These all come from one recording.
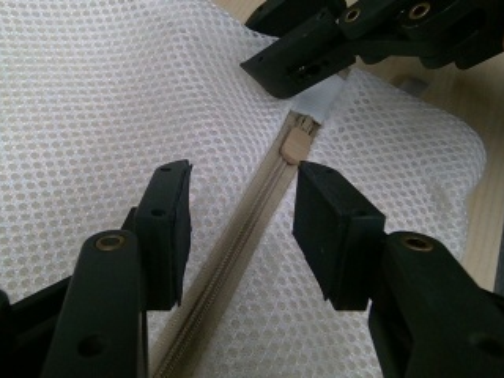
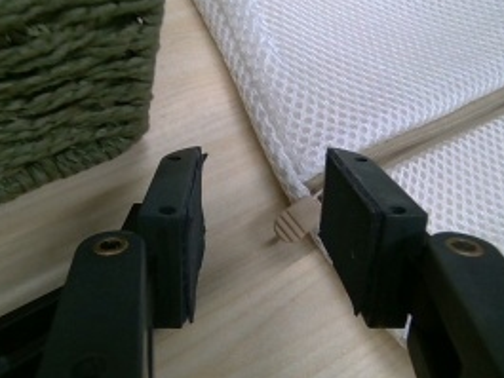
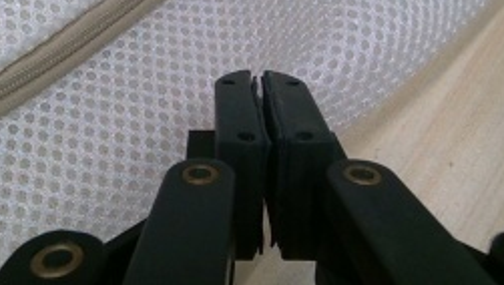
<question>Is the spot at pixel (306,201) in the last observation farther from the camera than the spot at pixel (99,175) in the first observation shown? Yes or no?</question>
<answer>no</answer>
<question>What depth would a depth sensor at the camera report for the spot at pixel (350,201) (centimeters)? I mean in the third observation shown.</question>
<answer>6.8cm</answer>
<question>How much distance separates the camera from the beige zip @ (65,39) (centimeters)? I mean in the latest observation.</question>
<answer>11.3cm</answer>
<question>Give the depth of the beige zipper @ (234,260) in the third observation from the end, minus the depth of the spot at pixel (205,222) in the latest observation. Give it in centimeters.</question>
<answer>5.7cm</answer>
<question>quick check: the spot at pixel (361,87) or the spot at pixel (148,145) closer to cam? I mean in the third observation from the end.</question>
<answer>the spot at pixel (148,145)</answer>
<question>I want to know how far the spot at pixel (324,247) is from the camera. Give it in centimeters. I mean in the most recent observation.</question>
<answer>8.1cm</answer>
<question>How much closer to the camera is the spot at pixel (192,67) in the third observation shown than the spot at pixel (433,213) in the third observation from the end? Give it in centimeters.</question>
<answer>2.5cm</answer>
